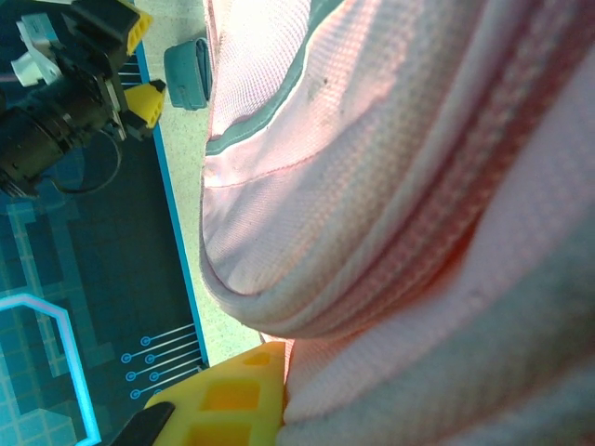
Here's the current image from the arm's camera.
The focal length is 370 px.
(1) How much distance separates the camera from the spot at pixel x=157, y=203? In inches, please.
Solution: About 28.2 inches from the camera.
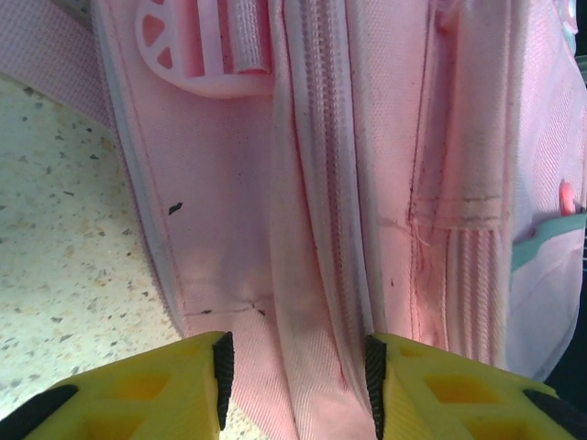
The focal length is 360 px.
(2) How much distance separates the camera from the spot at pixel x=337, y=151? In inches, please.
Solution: About 3.4 inches from the camera.
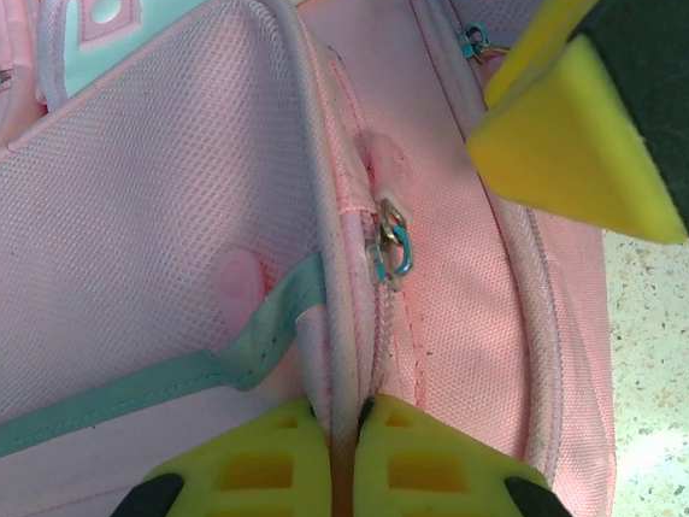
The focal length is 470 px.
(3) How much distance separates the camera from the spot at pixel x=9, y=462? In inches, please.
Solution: About 5.3 inches from the camera.
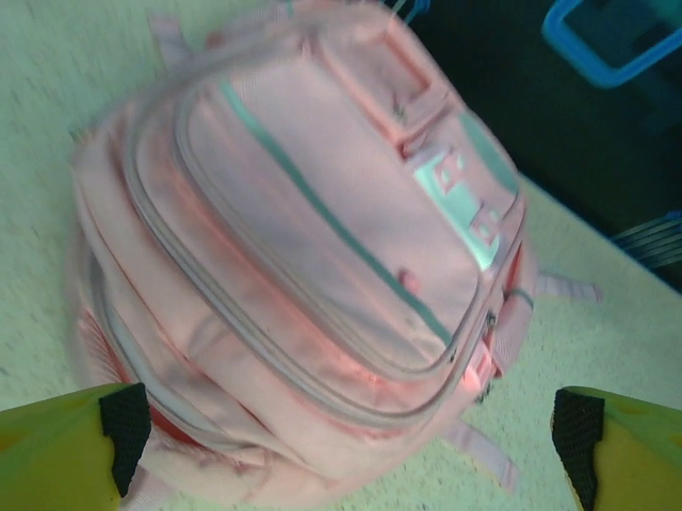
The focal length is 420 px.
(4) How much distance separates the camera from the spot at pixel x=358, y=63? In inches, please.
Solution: About 13.4 inches from the camera.
